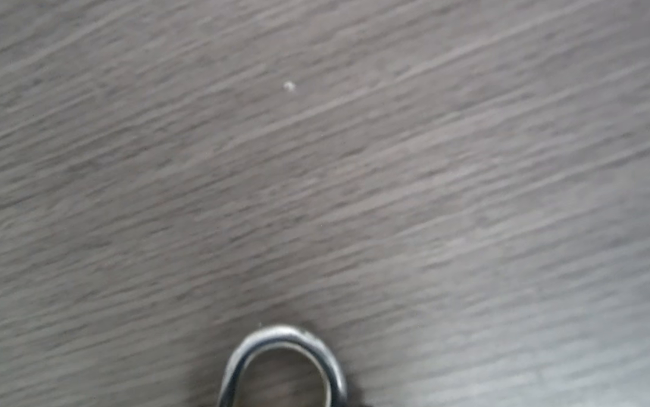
how far point (432, 267) from point (250, 400)
[1] 0.037 meters
[2] 0.054 meters
2
how far point (137, 384) from point (583, 364)
[1] 0.027 meters
[2] 0.054 meters
[3] 0.107 meters
[4] 0.212 meters
3
how far point (317, 102) from point (63, 123)
[1] 0.031 meters
[2] 0.134 meters
[3] 0.015 meters
[4] 0.064 meters
4
Camera distance of point (250, 400)?
[1] 0.099 meters
[2] 0.066 meters
[3] 0.147 meters
1
Camera-to-point (317, 102) range?
[1] 0.094 meters
[2] 0.158 meters
1
Where along the depth axis is point (137, 384), counting from the camera?
[1] 0.213 meters
[2] 0.098 meters
[3] 0.045 meters
2
camera to point (56, 210) distance pls
[1] 0.095 meters
[2] 0.244 meters
[3] 0.152 meters
[4] 0.391 meters
1
